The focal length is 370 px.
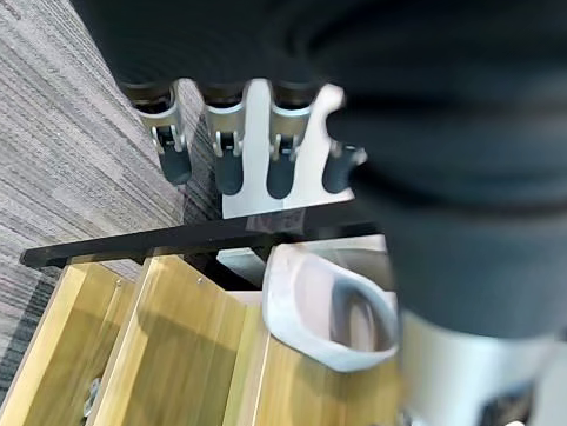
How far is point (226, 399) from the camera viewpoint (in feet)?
1.493

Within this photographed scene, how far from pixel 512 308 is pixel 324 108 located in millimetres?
635

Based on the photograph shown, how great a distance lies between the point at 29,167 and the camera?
568 millimetres

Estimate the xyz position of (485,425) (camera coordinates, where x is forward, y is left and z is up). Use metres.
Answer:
(0.086, -0.050, -0.053)

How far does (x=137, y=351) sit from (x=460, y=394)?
0.370m

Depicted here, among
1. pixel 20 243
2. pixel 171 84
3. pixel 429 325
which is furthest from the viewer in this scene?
pixel 20 243

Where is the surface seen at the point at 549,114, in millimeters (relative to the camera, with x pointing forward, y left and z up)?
(44, -31, 11)

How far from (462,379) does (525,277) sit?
2.6 cm

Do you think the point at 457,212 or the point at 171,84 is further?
the point at 171,84

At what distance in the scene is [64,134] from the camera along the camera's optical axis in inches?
24.45

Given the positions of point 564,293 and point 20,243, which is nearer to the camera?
point 564,293

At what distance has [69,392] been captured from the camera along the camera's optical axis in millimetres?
464

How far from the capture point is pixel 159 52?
0.076m

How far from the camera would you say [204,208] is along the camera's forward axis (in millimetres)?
868

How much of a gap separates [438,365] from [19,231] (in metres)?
0.631

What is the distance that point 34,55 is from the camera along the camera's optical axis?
0.601 meters

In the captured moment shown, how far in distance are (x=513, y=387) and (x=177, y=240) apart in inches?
12.73

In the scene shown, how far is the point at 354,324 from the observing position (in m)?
0.341

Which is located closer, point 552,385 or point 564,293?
point 564,293

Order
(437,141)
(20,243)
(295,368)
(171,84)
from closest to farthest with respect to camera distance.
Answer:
1. (437,141)
2. (171,84)
3. (295,368)
4. (20,243)

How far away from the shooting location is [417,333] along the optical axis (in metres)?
0.077

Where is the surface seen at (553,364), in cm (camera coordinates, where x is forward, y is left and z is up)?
(34.3, -26.1, -14.7)
